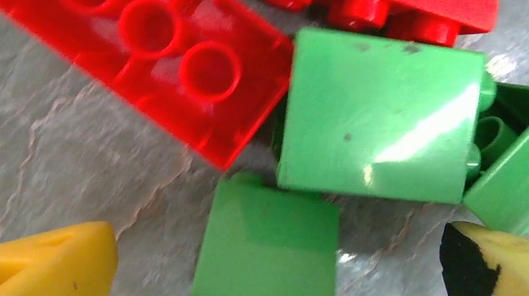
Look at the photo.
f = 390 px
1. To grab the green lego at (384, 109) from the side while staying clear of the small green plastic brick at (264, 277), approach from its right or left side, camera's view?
right
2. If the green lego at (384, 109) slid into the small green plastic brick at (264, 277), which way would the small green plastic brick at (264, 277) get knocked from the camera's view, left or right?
left
